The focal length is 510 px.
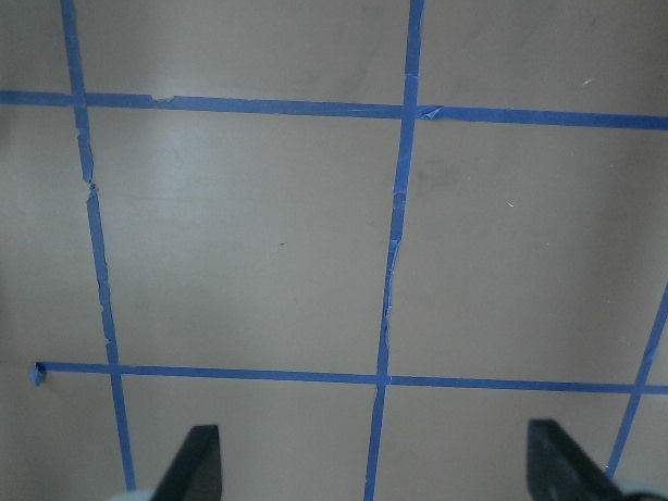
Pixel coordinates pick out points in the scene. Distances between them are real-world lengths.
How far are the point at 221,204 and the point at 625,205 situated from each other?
1.040 feet

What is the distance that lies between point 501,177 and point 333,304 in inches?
6.68

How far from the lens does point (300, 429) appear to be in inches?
18.92

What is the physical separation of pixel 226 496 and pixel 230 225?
29.2 centimetres

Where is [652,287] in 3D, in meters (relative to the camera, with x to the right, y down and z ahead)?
(0.266, 0.031, 0.423)

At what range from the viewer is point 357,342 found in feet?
1.458

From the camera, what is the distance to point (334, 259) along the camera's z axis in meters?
0.415

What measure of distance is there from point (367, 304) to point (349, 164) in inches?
4.78

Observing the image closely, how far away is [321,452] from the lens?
49.0cm

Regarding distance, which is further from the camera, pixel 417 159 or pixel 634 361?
pixel 634 361

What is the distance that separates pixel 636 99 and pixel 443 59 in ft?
0.477

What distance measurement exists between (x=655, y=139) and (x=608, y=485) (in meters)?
0.348

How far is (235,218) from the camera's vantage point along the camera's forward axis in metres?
0.403

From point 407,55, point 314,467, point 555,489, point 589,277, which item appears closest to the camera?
point 555,489

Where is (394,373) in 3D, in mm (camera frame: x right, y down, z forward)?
(54, 111, 456)

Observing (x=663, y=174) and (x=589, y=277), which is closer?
(x=663, y=174)

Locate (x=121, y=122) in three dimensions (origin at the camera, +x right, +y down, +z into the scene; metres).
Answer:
(-0.158, -0.095, 0.375)

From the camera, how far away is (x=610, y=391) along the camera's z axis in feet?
1.516

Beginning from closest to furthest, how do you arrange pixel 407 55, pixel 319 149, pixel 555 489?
1. pixel 555 489
2. pixel 407 55
3. pixel 319 149

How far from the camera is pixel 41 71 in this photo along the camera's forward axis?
0.362 meters

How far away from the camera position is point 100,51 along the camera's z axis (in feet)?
1.173

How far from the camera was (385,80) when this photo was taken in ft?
1.193

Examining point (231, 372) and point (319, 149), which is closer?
point (319, 149)
